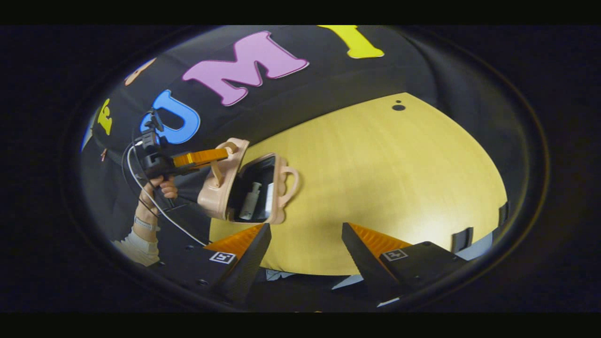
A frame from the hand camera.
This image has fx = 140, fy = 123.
> between the pink suitcase at (216, 190) and the pump bottle at (251, 199) which is further from camera
Format: JSON
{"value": "pump bottle"}
> Tell me how far into the scene the wooden table at (375, 178) sits, measured from the camera. In centimetres, please. Roughly is fine. Format: JSON
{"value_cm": 35}
> Please tell me the depth of the spot at pixel (374, 166) as seen from the camera. In centimetres, please. Roughly is fine. Format: JSON
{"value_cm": 37}
> What depth does the camera see the spot at pixel (312, 230) at, in centimetres? Roughly is fine. Format: JSON
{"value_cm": 37}
> Does the spot at pixel (252, 264) or the spot at pixel (327, 200) sit farther from the camera? Format: JSON
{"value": "spot at pixel (327, 200)"}
> i need the depth for the spot at pixel (306, 220)
In centimetres, please. Roughly is fine. Format: JSON
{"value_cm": 40}
